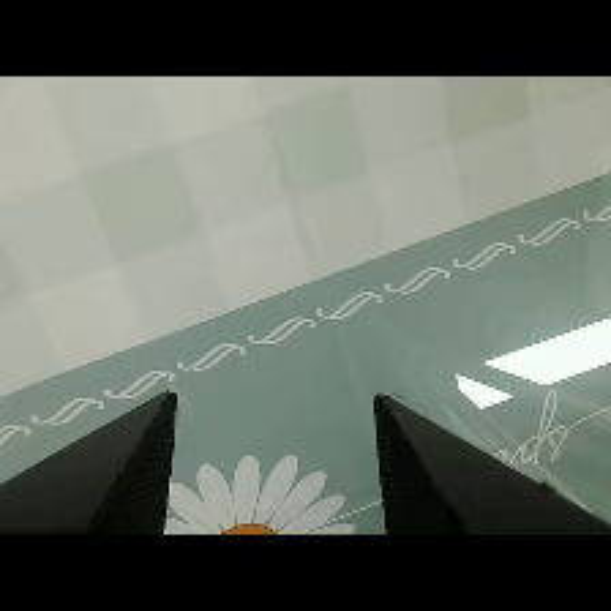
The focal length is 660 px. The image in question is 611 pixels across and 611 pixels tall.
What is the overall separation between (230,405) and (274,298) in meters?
0.057

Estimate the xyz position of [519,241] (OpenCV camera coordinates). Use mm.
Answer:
(114, -36, 319)

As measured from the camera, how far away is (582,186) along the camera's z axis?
316 mm

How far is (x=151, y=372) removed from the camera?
30.2 centimetres

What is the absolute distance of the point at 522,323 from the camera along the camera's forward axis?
0.336m

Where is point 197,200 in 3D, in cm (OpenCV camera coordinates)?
(-3.7, -4.9, 28.0)

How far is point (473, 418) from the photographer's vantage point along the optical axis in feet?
1.148

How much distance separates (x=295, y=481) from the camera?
13.36 inches

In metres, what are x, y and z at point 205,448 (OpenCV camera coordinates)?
(-0.039, 0.065, 0.322)

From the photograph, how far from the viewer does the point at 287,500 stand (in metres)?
0.342

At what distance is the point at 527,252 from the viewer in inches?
12.67

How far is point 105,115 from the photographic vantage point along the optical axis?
260mm

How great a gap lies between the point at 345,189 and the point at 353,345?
7.6cm

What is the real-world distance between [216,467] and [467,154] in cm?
19.2

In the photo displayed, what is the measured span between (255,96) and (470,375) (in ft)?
0.581

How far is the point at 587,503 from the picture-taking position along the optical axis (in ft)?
1.279

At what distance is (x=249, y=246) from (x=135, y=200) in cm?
5.3

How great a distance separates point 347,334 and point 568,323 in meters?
0.120
